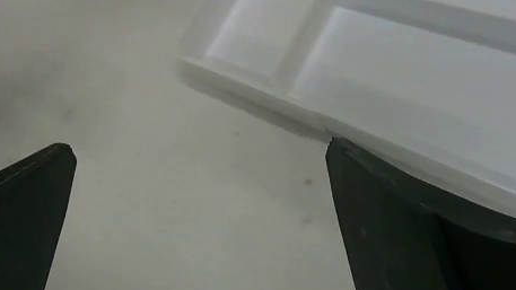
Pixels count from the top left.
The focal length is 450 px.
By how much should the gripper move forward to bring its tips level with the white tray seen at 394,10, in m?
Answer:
0.176 meters
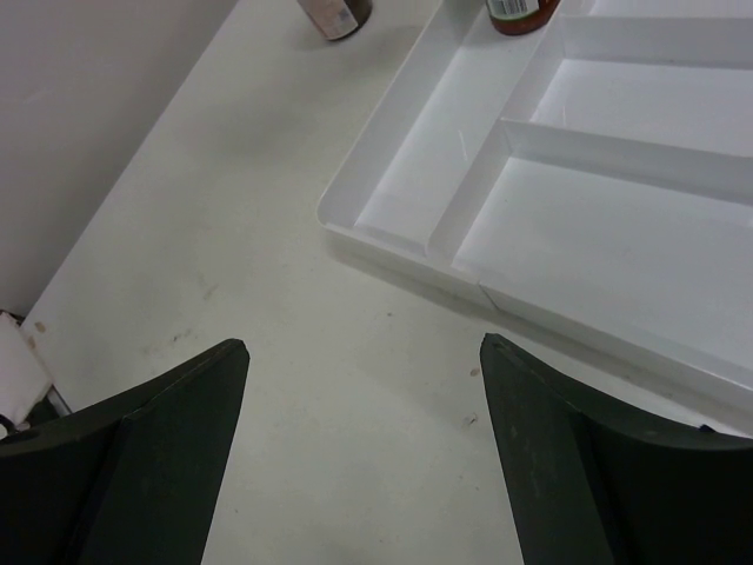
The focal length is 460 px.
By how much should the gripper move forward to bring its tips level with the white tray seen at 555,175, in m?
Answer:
0.152 meters
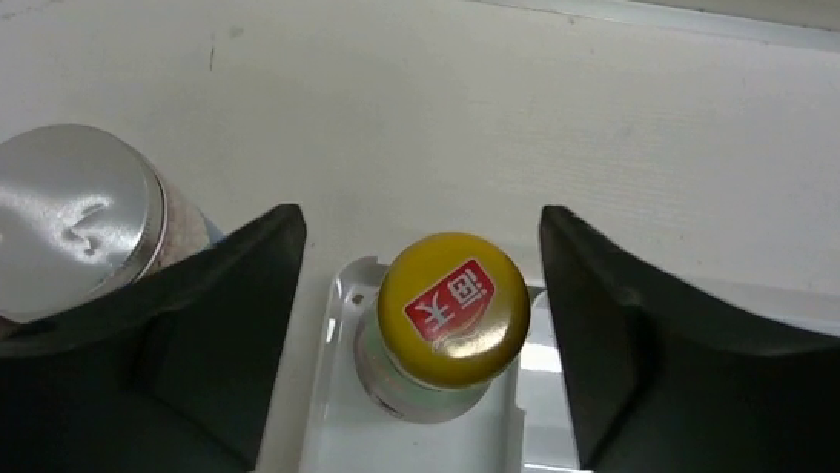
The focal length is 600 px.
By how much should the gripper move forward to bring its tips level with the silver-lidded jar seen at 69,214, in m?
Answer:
0.012 meters
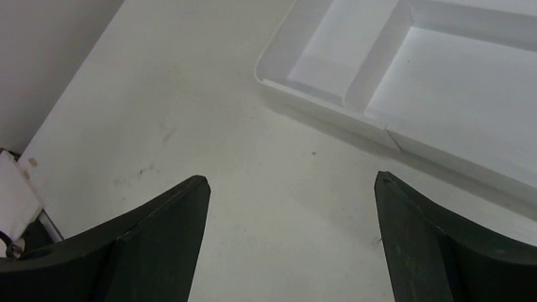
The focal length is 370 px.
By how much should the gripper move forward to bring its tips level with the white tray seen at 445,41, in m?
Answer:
0.153 meters
